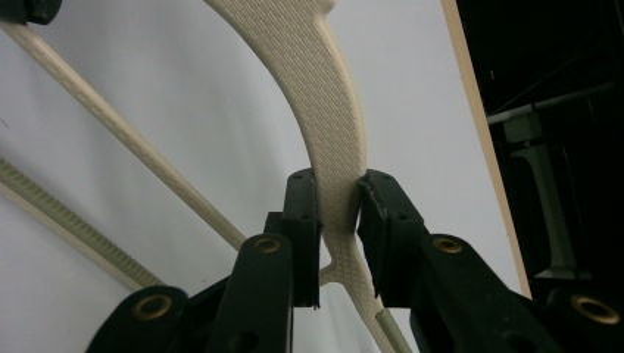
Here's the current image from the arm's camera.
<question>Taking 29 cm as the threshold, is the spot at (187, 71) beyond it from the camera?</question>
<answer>nope</answer>
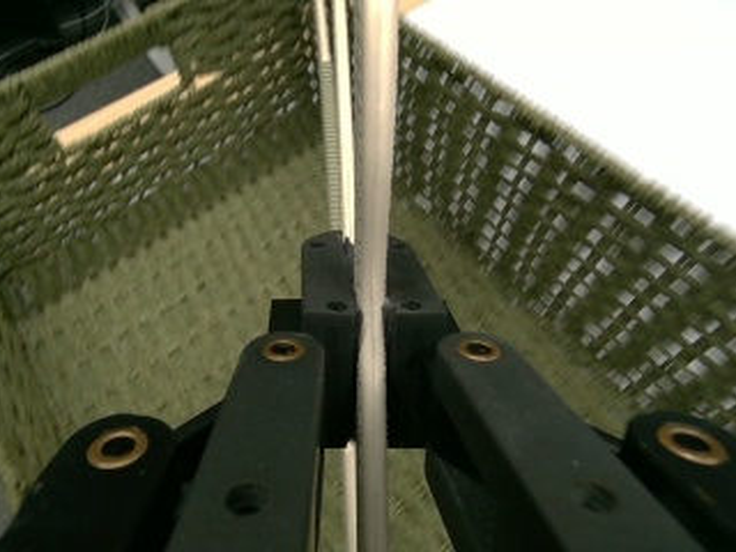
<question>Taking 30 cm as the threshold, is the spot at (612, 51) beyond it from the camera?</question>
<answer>yep</answer>
